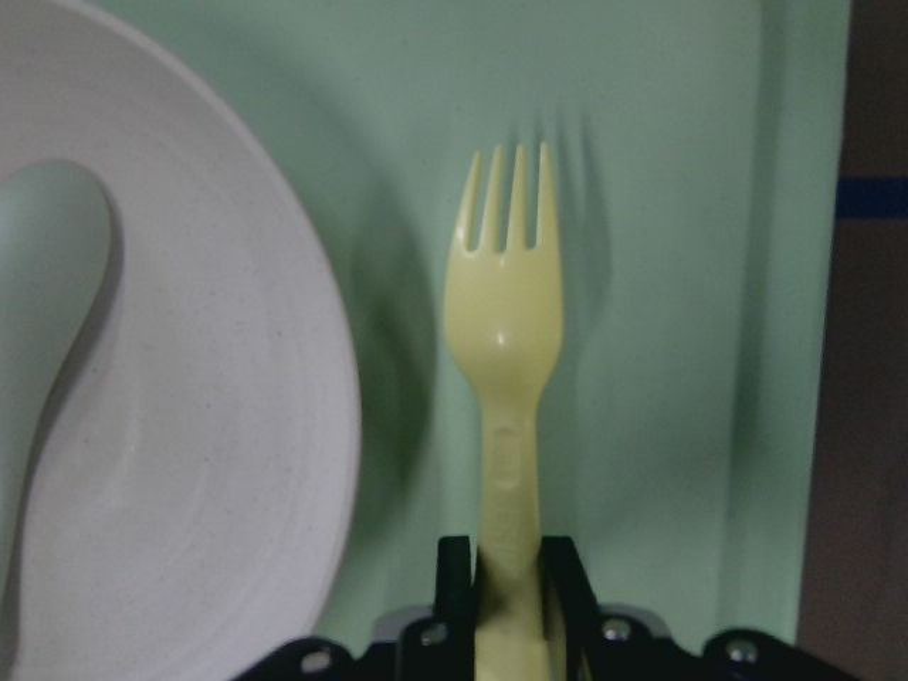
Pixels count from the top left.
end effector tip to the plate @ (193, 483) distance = 85 millimeters
